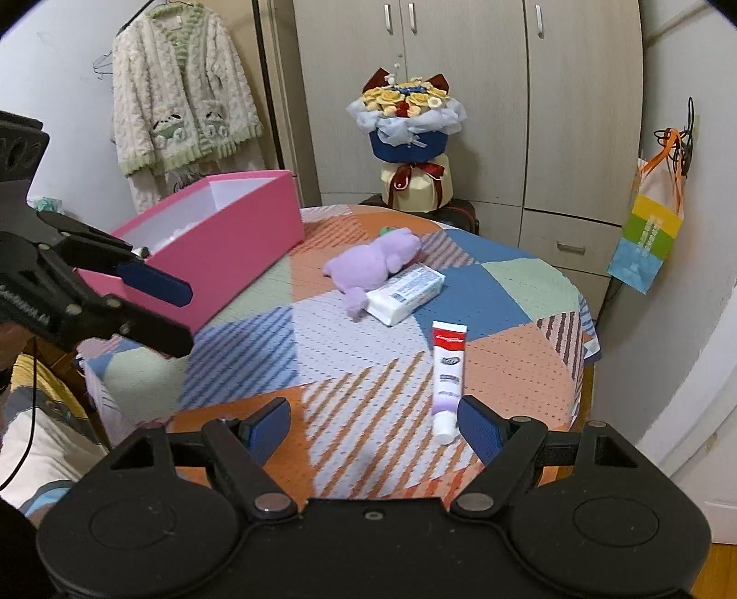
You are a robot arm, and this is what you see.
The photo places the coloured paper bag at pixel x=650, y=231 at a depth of four hundred sixty-two millimetres.
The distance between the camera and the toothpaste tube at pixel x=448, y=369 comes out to two hundred eighty-two millimetres.
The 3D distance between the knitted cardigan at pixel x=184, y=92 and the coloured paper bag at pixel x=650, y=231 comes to one thousand three hundred ninety-five millimetres.
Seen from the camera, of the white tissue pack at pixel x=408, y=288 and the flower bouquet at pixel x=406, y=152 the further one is the flower bouquet.
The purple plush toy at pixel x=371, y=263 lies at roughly three hundred fifty-six millimetres from the camera.
